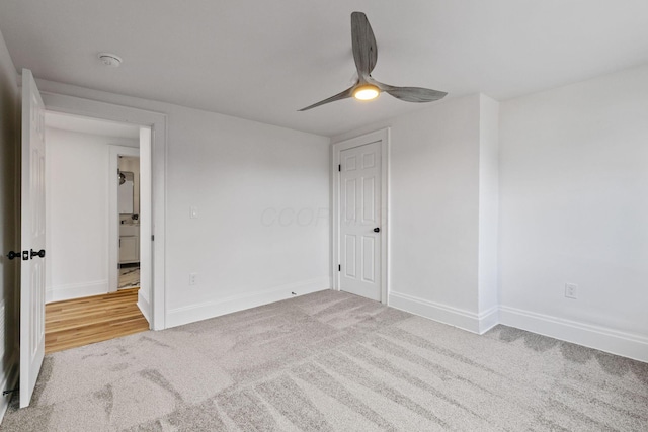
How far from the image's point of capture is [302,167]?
4.07m

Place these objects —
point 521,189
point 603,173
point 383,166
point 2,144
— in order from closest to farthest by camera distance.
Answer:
point 2,144
point 603,173
point 521,189
point 383,166

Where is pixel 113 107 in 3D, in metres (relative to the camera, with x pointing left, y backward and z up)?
(1.86, -2.70, 0.96)

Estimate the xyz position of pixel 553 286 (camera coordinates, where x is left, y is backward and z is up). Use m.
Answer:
(-2.04, -2.71, -0.63)

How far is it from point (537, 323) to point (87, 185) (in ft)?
17.9

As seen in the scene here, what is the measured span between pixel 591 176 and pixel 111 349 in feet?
13.7

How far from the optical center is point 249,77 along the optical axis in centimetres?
242

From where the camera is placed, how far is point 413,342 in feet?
8.49

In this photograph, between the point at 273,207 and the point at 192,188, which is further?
the point at 273,207

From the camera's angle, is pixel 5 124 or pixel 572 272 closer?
pixel 5 124

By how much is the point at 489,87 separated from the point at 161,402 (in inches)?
132

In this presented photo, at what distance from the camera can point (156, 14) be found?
64.7 inches

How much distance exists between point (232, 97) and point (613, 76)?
3141 millimetres

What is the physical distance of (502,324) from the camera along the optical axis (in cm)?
300

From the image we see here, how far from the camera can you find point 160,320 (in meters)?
2.94

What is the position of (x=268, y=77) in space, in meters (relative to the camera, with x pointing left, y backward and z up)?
(0.44, -2.42, 1.10)

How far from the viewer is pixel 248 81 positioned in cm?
249

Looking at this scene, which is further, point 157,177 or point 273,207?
point 273,207

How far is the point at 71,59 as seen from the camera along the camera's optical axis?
82.8 inches

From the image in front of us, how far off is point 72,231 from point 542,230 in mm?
5426

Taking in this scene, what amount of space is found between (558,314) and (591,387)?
852 mm

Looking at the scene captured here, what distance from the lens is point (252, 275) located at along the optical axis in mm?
3604

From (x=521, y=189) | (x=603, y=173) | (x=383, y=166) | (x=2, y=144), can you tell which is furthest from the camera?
(x=383, y=166)
